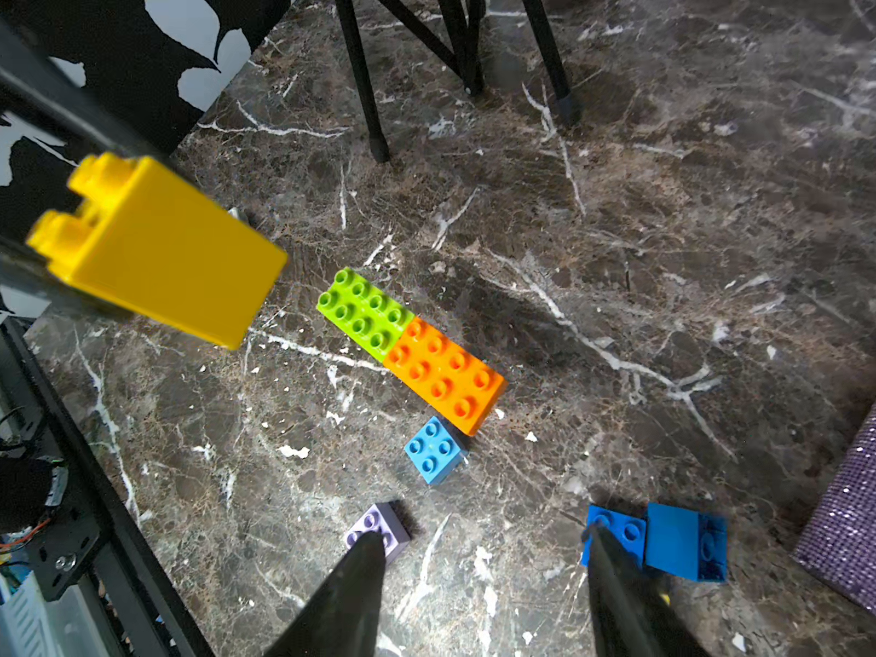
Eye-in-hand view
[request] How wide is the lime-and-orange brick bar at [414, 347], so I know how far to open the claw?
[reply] 0.031 m
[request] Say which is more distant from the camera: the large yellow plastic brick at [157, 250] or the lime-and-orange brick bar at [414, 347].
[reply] the lime-and-orange brick bar
